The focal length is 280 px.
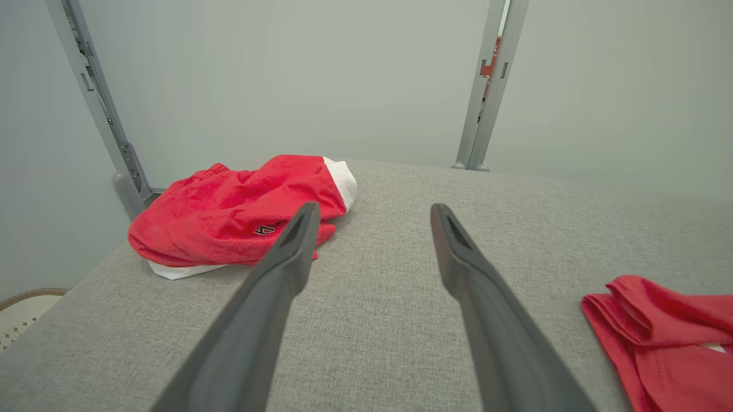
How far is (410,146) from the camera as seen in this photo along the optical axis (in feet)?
2.495

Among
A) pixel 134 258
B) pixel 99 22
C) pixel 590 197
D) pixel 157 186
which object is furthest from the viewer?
pixel 157 186

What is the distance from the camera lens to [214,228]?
0.741ft

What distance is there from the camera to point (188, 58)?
26.80 inches

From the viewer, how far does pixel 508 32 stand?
0.603 meters

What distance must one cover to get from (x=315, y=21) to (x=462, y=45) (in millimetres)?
337

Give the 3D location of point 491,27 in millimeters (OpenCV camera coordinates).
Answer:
(275, -372, 602)

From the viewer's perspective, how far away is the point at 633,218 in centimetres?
33.6

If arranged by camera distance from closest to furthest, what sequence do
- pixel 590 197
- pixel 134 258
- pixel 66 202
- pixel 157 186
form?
1. pixel 134 258
2. pixel 590 197
3. pixel 66 202
4. pixel 157 186

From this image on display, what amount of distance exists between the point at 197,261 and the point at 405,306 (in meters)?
0.176

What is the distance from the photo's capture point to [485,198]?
35.9 cm

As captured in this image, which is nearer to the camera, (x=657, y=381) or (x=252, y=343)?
(x=252, y=343)

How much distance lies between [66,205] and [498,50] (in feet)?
3.141

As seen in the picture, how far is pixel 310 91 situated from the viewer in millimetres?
707

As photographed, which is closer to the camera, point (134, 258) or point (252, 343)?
point (252, 343)

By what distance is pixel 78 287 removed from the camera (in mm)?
239

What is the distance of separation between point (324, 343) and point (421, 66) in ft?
2.095

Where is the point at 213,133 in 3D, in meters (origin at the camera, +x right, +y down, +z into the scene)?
(-0.429, -0.179, 0.780)

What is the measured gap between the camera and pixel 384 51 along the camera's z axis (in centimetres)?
64.6

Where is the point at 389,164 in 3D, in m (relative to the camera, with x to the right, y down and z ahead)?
(0.037, -0.053, 0.449)

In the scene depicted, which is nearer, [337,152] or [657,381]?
[657,381]

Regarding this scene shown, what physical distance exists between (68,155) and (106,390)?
57.4 cm

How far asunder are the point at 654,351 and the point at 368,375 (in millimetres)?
199
